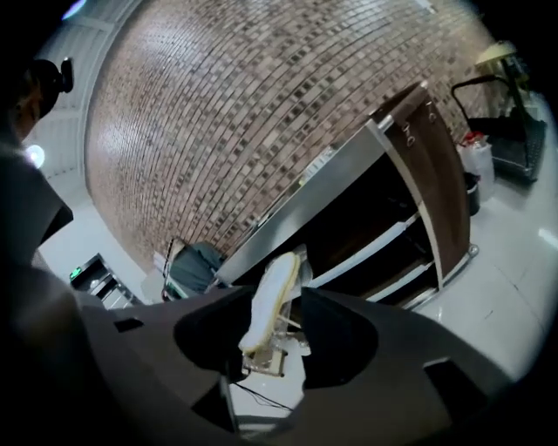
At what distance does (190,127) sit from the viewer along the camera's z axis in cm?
71.5

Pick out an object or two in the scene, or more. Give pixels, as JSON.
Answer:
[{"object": "slipper", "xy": [281, 270]}]

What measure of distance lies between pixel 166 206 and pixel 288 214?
4.389ft

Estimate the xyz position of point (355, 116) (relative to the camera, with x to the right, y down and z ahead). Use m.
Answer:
(0.437, -0.584, 0.560)

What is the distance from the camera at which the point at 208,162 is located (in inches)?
31.97

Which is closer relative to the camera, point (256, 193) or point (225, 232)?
point (256, 193)

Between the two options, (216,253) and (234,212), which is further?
(216,253)

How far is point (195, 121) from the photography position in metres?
0.69

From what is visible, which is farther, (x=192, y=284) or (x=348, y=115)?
(x=192, y=284)

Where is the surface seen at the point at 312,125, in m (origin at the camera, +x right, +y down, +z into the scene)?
(0.196, -0.527, 0.630)

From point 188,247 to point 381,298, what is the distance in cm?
129.3

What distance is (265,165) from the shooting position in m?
0.77

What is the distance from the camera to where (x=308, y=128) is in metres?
0.64

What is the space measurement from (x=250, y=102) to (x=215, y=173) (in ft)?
1.69

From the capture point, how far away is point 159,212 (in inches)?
43.69

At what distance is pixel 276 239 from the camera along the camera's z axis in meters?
0.37

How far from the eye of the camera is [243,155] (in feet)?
2.50

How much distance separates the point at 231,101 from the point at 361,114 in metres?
0.77
